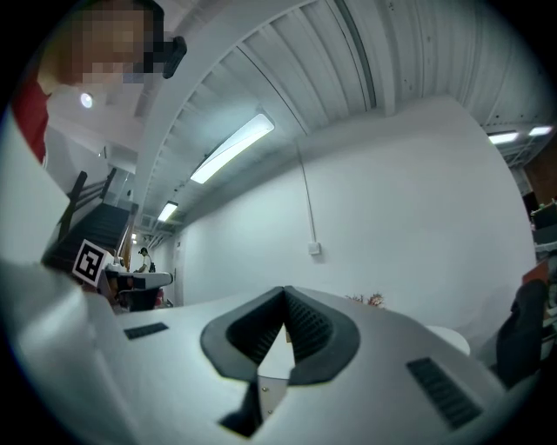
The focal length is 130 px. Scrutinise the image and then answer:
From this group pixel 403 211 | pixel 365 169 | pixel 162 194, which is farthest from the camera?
pixel 162 194

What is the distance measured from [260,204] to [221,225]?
83.4cm

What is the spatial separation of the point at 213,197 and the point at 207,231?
0.670 meters

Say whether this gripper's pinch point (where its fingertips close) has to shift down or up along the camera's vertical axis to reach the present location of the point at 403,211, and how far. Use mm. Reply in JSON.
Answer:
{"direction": "up", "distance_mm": 114}

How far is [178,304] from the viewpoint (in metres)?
2.439

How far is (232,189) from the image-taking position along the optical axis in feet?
6.540

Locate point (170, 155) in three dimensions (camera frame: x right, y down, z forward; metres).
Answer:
(-1.559, -0.915, 1.387)

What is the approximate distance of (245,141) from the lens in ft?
3.417

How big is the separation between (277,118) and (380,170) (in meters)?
1.138

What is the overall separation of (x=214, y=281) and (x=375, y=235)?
2054 mm

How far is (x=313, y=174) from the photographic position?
3.970 feet

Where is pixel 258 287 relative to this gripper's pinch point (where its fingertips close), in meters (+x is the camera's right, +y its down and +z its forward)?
(-0.236, 0.639, 1.146)

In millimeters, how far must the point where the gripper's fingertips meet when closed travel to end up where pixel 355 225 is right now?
961

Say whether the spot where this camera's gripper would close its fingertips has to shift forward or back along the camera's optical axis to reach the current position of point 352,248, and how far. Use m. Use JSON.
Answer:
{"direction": "forward", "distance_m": 0.762}

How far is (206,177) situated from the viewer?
1453 millimetres

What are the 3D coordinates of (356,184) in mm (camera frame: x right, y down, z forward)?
(603, -289, 953)

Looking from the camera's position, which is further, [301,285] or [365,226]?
[301,285]

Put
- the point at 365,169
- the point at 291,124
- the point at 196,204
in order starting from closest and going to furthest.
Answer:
the point at 365,169, the point at 291,124, the point at 196,204

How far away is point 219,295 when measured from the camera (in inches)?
62.17

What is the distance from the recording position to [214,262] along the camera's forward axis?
1.817m

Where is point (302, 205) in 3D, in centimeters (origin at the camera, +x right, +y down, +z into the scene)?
(19.4, -13.8, 119.9)

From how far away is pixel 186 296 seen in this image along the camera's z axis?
221.1 cm

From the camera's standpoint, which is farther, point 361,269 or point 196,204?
point 196,204

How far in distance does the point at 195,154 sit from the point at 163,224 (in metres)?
3.349

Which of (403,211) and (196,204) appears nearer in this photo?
(403,211)

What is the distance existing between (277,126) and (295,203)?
3.020ft

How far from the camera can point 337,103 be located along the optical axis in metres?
1.017
